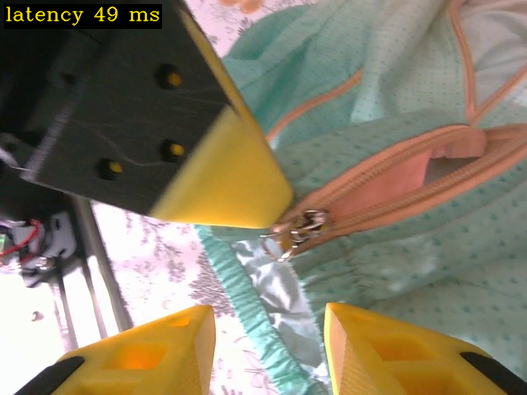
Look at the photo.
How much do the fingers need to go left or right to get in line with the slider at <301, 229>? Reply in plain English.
It's 10 mm to the right.
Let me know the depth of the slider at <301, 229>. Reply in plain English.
Maybe 105 mm.
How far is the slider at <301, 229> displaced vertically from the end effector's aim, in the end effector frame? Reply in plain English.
You need 18 mm up.
